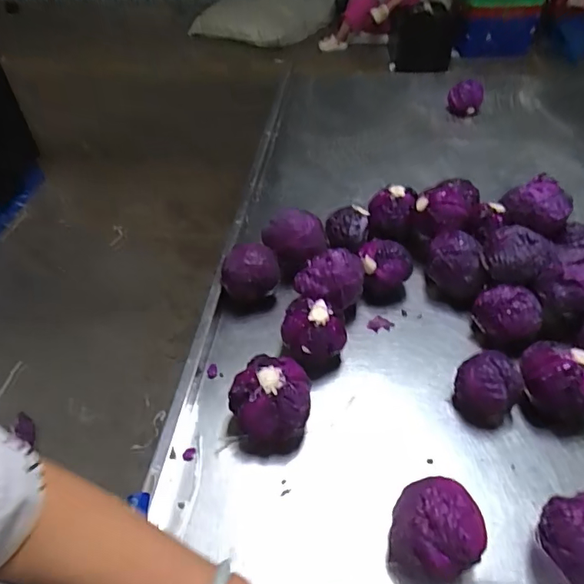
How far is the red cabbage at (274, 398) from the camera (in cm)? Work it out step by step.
Edges: (269, 356), (269, 453)
Real size ≈ 14.3 cm
Size in the image = 453 - 356 = 97 px
Focal length ≈ 480 px
Depth = focal length × real size / size in the image = 480 × 14.3 / 97 = 70.8 cm
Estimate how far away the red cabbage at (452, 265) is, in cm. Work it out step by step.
Edges: (458, 230), (458, 300)
Real size ≈ 13.3 cm
Size in the image = 300 - 230 = 70 px
Depth = focal length × real size / size in the image = 480 × 13.3 / 70 = 91.2 cm
